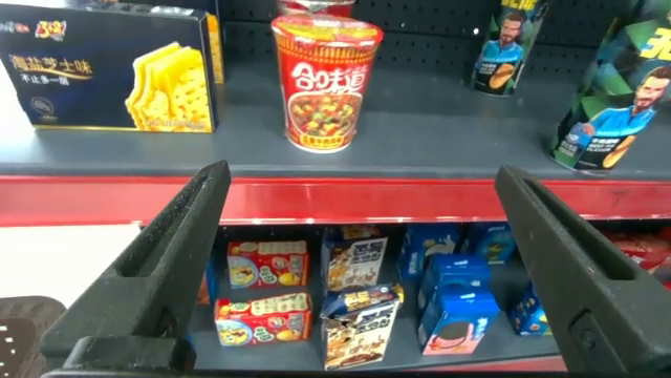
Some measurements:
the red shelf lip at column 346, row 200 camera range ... 31 cm.
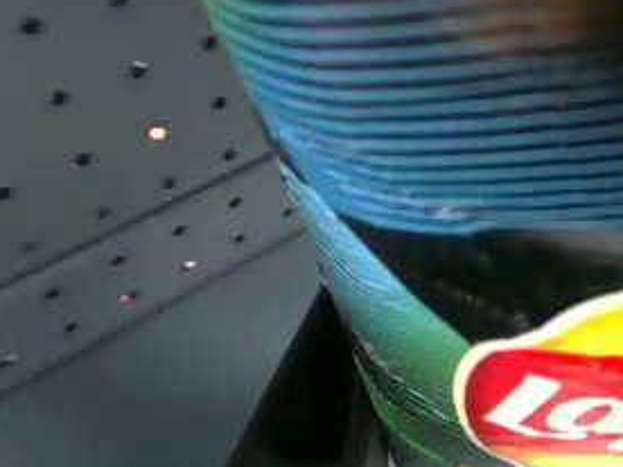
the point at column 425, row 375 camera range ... 6 cm.
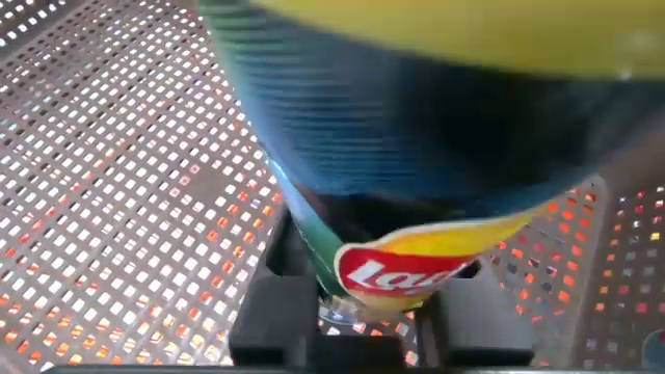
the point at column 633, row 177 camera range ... 22 cm.
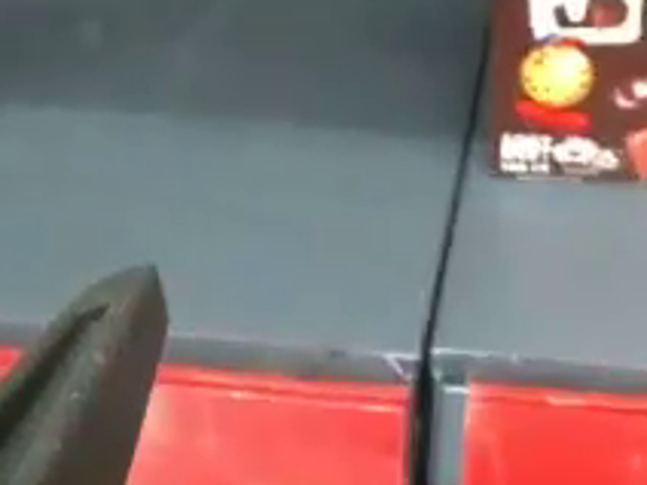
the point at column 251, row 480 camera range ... 28 cm.
